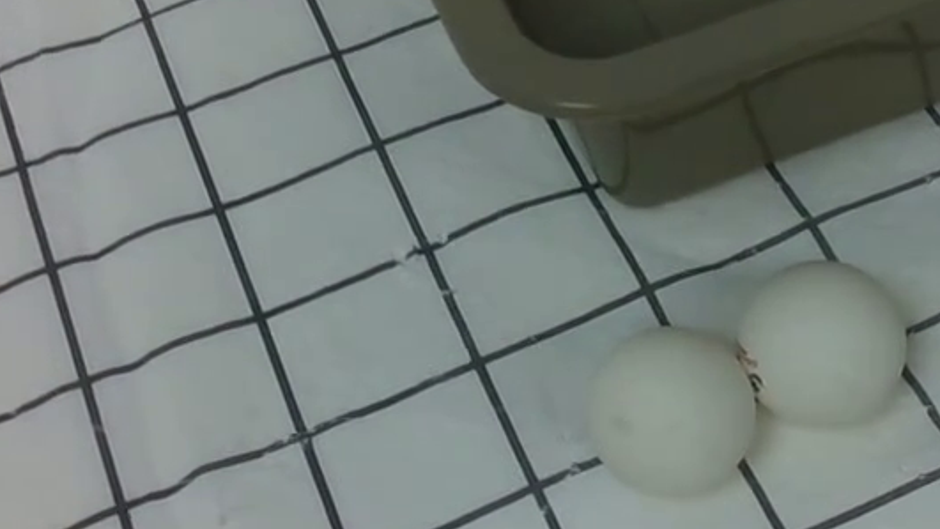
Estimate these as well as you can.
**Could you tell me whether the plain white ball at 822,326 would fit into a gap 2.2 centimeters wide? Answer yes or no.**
No.

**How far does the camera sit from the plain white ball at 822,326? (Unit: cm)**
36.9 centimeters.

